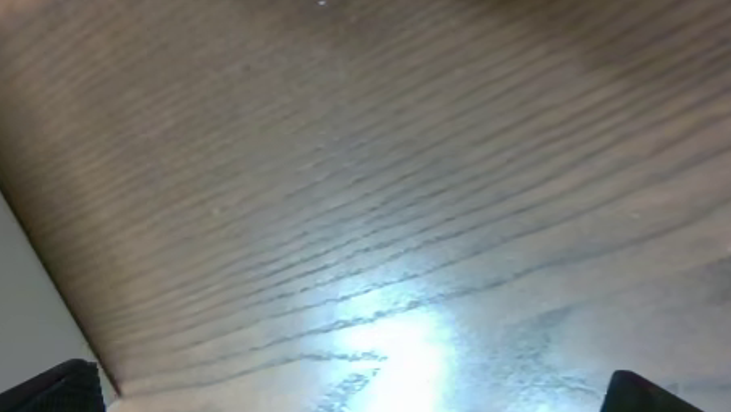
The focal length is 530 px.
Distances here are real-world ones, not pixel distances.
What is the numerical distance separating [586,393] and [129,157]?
0.200 metres

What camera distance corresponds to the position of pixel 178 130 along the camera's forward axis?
19.9 centimetres

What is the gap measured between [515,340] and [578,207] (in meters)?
0.055

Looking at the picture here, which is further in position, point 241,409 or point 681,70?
point 241,409

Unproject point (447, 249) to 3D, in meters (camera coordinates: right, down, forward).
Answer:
(0.030, 0.016, 0.195)

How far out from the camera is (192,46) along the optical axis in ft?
0.623

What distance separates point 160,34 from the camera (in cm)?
19.1

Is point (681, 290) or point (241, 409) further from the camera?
point (241, 409)

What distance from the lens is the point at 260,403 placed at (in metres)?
0.226

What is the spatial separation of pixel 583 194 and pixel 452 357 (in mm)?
79

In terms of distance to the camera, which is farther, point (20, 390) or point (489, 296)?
point (489, 296)

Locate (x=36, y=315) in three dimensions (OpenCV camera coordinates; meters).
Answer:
(-0.136, 0.045, 0.208)

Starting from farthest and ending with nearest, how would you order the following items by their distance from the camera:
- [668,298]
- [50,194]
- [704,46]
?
1. [50,194]
2. [668,298]
3. [704,46]

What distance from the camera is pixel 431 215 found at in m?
0.192

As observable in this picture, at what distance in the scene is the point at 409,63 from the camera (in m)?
0.180

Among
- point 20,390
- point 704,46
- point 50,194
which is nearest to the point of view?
point 20,390

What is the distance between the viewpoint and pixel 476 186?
187 mm

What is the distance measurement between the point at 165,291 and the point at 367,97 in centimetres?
11.8

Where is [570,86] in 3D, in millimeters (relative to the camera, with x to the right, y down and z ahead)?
(67, -39, 174)

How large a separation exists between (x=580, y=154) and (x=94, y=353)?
0.220m

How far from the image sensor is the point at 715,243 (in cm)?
17.9

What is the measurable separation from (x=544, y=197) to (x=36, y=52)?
7.89 inches

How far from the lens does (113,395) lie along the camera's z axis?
0.770 ft
